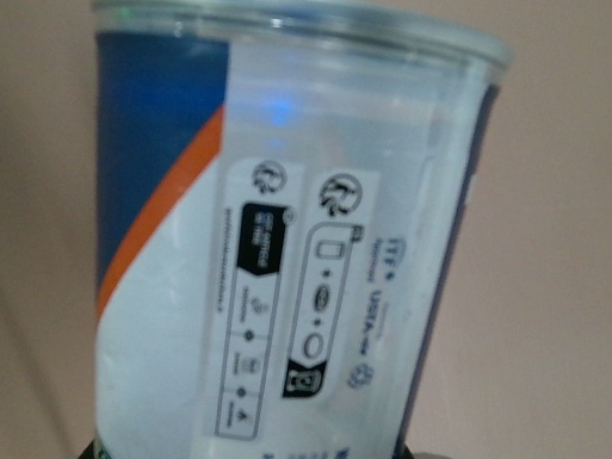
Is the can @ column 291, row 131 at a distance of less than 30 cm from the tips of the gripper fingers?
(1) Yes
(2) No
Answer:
1
